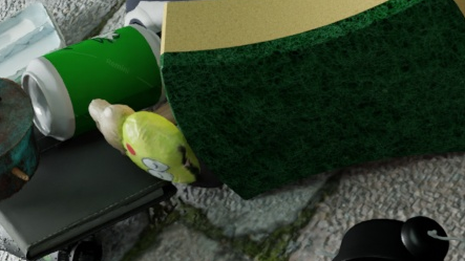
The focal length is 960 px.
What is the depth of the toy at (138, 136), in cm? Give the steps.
Edges: (93, 99), (196, 181)
Real size ≈ 12.0 cm
Apparent size = sqrt((196 - 93)^2 + (181 - 99)^2) = 132 px
Distance from the camera = focal length * real size / apparent size = 960 * 12.0 / 132 = 87.3 cm
